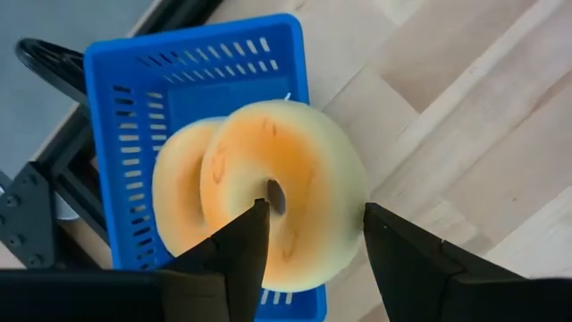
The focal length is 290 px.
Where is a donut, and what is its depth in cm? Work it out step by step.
Position in the image: (279, 144)
Endpoints: (225, 121), (349, 261)
Apparent size = √((349 − 225)² + (261 − 121)²) = 187 px
Real size ≈ 8.2 cm
Depth = focal length × real size / apparent size = 290 × 8.2 / 187 = 12.7 cm
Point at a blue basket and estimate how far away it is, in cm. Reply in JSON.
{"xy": [170, 79], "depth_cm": 18.5}
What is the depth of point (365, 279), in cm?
19.9
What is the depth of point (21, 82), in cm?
22.1
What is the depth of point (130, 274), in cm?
3.5
